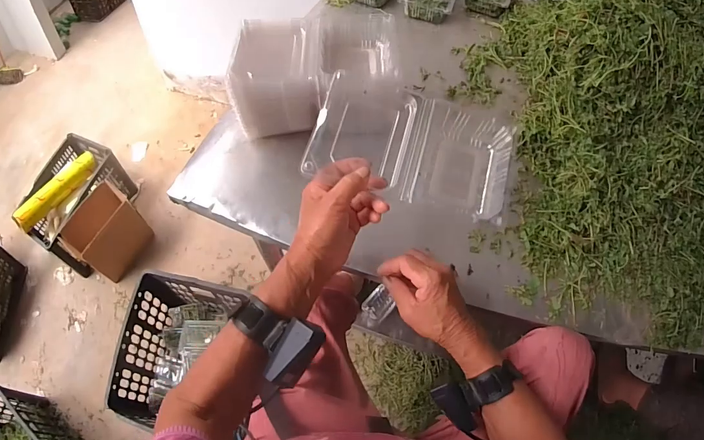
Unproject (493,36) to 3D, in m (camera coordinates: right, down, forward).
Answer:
(0.293, -0.378, 0.724)

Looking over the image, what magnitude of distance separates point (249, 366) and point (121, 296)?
1240 mm

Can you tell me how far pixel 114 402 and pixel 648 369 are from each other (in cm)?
158.2

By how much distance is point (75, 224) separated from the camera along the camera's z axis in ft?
3.793

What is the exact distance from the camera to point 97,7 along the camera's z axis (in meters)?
2.061

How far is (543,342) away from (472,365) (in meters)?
0.107

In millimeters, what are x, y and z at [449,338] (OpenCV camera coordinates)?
(102, 129, 405)

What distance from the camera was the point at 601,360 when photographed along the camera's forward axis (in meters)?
0.935

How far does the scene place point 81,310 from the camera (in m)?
1.273

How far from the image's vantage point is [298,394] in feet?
1.746

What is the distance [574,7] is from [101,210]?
1.447m

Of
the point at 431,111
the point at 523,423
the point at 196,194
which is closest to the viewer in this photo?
the point at 523,423

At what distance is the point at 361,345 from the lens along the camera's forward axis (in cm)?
121.4

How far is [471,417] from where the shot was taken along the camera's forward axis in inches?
15.65

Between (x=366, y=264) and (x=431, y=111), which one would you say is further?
(x=366, y=264)

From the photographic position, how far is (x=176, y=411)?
1.015ft

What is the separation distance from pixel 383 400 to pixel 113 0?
9.882 ft

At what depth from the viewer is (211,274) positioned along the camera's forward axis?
4.479 feet

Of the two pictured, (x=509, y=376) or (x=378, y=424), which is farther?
(x=378, y=424)

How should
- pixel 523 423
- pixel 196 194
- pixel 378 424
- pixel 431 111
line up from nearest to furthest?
pixel 523 423
pixel 431 111
pixel 378 424
pixel 196 194

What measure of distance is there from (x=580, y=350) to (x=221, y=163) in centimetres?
56.0

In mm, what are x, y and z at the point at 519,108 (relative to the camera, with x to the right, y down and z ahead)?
(292, -190, 630)
